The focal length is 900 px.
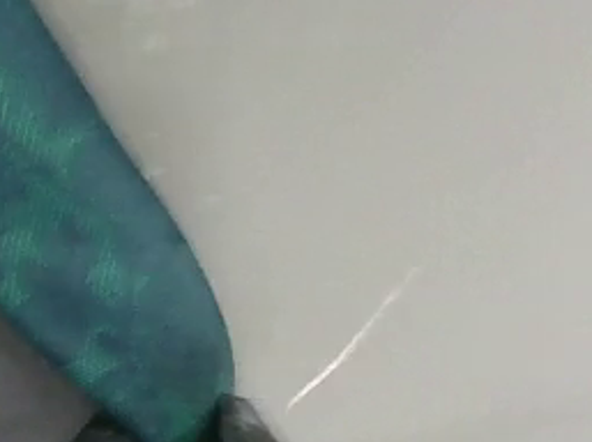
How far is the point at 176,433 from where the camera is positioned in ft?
0.454

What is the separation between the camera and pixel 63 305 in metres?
0.126

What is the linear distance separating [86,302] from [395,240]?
0.180ft

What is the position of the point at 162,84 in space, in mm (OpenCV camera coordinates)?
(-20, -20, 131)

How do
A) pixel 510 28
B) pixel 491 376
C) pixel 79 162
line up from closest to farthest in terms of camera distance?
pixel 79 162 → pixel 510 28 → pixel 491 376

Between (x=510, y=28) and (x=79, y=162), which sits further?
(x=510, y=28)

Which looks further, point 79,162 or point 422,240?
point 422,240

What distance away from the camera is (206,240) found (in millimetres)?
142

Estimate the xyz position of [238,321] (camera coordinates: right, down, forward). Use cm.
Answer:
(-1.0, 1.7, 14.9)

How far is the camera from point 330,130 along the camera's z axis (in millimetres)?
144

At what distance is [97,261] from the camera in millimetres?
126

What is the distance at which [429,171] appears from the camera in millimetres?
153

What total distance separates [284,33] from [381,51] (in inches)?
0.63

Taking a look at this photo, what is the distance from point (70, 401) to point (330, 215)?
0.171 ft

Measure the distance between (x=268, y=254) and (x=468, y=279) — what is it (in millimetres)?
39

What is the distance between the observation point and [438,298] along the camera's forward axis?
0.534ft

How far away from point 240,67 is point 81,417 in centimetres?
6.2

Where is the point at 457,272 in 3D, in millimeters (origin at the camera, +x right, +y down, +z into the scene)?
(28, 9, 162)

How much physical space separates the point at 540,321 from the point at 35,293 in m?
0.096

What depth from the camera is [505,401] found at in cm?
17.7

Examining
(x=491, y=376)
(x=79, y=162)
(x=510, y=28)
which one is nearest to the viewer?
(x=79, y=162)

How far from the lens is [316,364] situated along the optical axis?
0.518 feet

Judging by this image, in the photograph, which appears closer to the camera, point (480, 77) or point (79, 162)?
point (79, 162)
